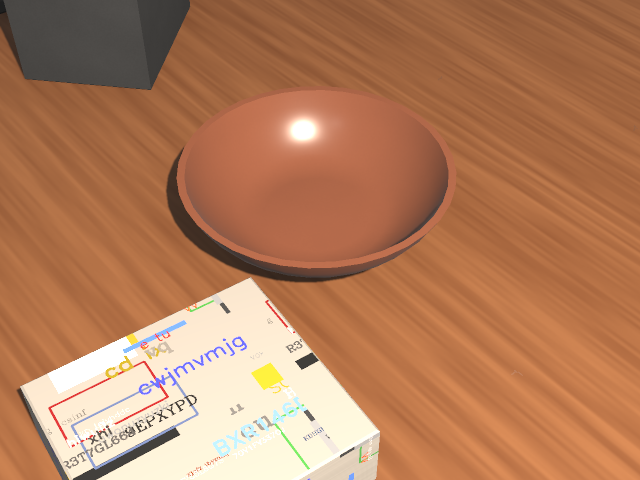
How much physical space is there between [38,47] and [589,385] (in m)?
0.294

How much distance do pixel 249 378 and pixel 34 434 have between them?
0.079 m

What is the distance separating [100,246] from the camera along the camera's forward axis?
0.365 m

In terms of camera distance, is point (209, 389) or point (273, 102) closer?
point (209, 389)

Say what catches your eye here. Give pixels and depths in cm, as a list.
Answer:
- box (204, 402): 27.6 cm

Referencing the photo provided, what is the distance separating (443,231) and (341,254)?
1.81 inches

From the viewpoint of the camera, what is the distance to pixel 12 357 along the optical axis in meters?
0.325

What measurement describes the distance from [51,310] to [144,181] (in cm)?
7.8

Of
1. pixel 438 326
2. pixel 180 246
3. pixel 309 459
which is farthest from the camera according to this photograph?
pixel 180 246

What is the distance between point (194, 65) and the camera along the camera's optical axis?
0.456 m

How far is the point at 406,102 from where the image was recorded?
1.424 ft

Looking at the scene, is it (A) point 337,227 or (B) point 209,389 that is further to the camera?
(A) point 337,227

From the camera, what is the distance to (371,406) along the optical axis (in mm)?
310

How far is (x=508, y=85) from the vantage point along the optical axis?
444 mm

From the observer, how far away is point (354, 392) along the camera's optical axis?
1.030ft

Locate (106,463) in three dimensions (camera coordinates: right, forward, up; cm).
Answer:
(-6.2, 26.1, -6.5)

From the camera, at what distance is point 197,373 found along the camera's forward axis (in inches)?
11.19

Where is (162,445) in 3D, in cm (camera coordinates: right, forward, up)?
(-4.6, 26.6, -6.1)
